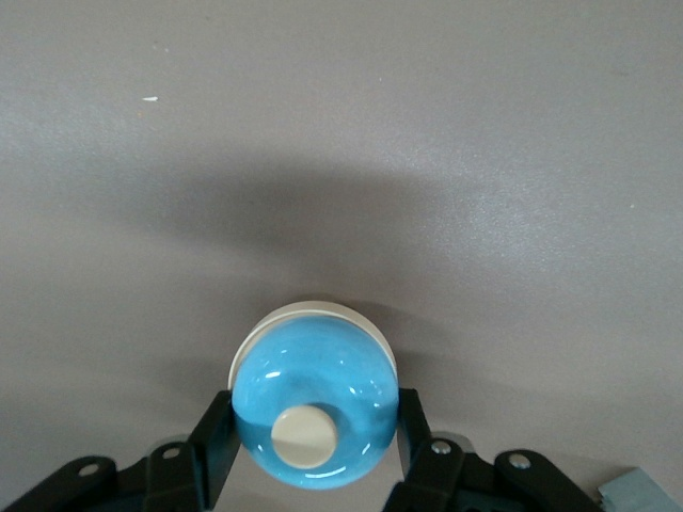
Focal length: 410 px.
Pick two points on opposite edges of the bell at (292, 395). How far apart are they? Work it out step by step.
Actual size ≈ 5.4 cm
Edge pixels: (233, 395), (397, 395)
Size in the image = 397 - 233 = 164 px
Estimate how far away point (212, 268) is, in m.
0.180
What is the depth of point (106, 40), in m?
0.172
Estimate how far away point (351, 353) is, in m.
0.131
